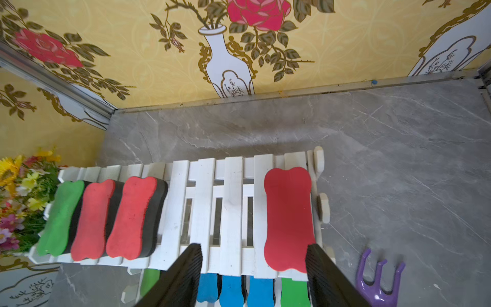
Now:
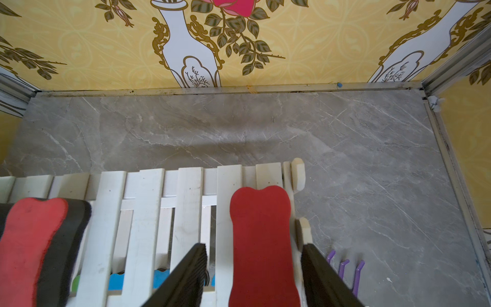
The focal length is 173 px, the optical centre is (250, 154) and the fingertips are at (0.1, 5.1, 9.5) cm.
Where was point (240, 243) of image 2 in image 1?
[272, 207]
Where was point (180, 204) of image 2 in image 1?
[227, 184]
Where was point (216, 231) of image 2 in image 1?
[254, 203]
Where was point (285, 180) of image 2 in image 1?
[309, 165]
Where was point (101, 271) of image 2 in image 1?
[176, 228]
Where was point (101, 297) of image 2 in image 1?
[177, 245]
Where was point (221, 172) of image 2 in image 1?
[257, 160]
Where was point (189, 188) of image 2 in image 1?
[234, 172]
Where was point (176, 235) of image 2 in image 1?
[225, 206]
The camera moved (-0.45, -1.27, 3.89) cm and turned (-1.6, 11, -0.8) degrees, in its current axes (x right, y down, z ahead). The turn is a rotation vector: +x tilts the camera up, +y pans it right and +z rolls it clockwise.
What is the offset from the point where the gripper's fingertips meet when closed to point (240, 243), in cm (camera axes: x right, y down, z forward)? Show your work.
Match in image 1: (272, 207)
Lens distortion: small
Without the rotation = (272, 207) rotated by (1.6, -11, 0.8) degrees = (238, 202)
Parallax in y = 202 - 243 = -41 px
Pixels from centre = 202 - 154 = 48 px
Depth = (focal length * move down - pixels from centre * move ahead) / parallax = (173 * (-1.27) - 48 * 3.89) / (-41) = (-219.71 - 186.72) / (-41) = -406.43 / (-41) = 9.9 cm
Right of the camera ≈ -0.6 cm
Down from the camera ≈ 4.8 cm
Offset = (right, down, depth) - fingertips = (-0.6, 4.8, 9.9) - (0.1, 5.1, 9.5) = (-0.7, -0.3, 0.4) cm
Would closing now pinch that exact spot? maybe
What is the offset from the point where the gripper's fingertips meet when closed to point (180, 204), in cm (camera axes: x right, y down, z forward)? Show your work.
Match in image 1: (227, 184)
Lens distortion: small
Without the rotation = (227, 184) rotated by (1.6, -11, 0.8) degrees = (192, 180)
Parallax in y = 180 - 204 = -24 px
Pixels from centre = 180 - 154 = 26 px
Depth = (focal length * move down - pixels from centre * move ahead) / parallax = (173 * (-1.27) - 26 * 3.89) / (-24) = (-219.71 - 101.14) / (-24) = -320.85 / (-24) = 13.4 cm
Right of the camera ≈ -5.4 cm
Down from the camera ≈ 3.6 cm
Offset = (right, down, depth) - fingertips = (-5.4, 3.6, 13.4) - (0.1, 5.1, 9.5) = (-5.5, -1.5, 3.9) cm
Would closing now pinch that exact spot? no
